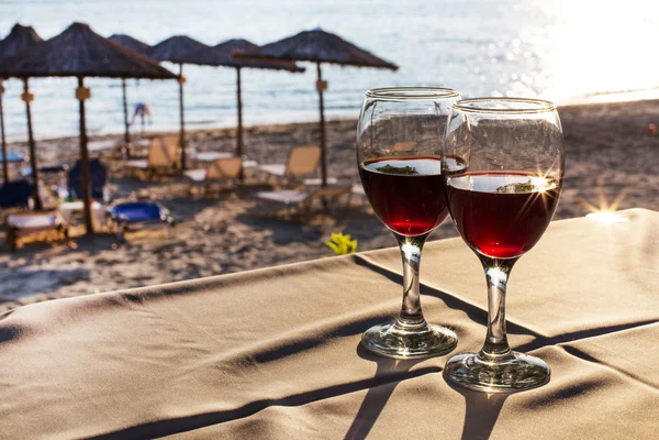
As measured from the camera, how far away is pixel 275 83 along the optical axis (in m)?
52.7

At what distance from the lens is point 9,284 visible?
29.9ft

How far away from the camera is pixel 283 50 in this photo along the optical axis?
46.4 ft

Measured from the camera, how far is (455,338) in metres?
1.22

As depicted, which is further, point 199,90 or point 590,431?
point 199,90

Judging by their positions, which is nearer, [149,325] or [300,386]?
[300,386]

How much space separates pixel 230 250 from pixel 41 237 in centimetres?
294

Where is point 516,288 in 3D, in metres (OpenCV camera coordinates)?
(0.34, 0.12, 1.44)

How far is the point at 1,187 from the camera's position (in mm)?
12664

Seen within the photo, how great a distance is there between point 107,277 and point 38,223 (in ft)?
6.33

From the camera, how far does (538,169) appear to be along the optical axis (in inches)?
39.3

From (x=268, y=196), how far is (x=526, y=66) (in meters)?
55.6

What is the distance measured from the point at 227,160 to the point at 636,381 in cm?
1387

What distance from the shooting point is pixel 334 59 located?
13648mm

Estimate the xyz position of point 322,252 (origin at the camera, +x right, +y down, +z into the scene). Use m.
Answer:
(-0.09, 0.42, 10.37)

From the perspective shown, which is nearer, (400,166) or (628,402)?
(628,402)

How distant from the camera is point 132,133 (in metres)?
29.3

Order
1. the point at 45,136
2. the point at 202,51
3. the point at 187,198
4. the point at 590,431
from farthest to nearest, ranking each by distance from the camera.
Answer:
the point at 45,136 > the point at 202,51 > the point at 187,198 > the point at 590,431

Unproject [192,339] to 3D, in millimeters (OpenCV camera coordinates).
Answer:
(-214, 186, 1244)

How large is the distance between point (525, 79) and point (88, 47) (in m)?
48.6

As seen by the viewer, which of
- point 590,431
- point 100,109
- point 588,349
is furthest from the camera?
point 100,109

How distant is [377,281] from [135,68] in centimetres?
1049

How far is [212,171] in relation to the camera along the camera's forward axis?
1457 centimetres
